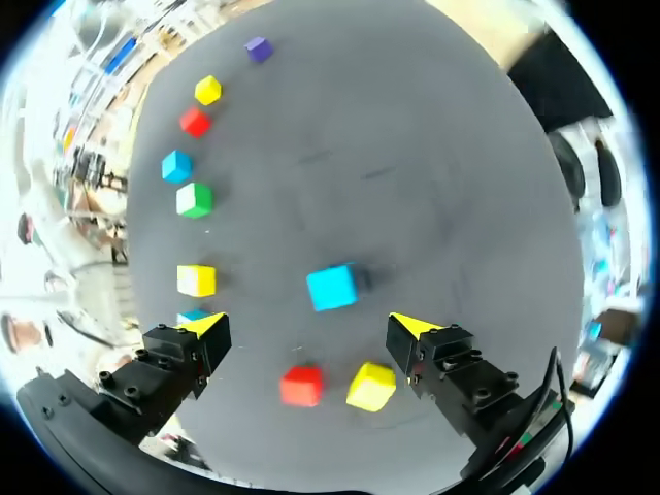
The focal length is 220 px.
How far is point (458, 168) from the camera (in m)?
0.17
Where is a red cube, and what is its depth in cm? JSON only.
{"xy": [301, 386], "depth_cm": 16.3}
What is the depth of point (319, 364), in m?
0.19
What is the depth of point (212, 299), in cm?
22.5
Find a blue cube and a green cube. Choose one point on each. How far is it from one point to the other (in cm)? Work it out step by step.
Blue cube: at (333, 289), depth: about 16.3 cm
Green cube: at (193, 196), depth: about 20.7 cm
Offset across the image: about 16.8 cm
Depth offset = 20.7 - 16.3 = 4.4 cm
Distance = sqrt(offset across the image^2 + depth offset^2) = sqrt(16.8^2 + 4.4^2) = 17.4 cm
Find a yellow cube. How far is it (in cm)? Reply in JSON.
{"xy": [207, 90], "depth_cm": 22.9}
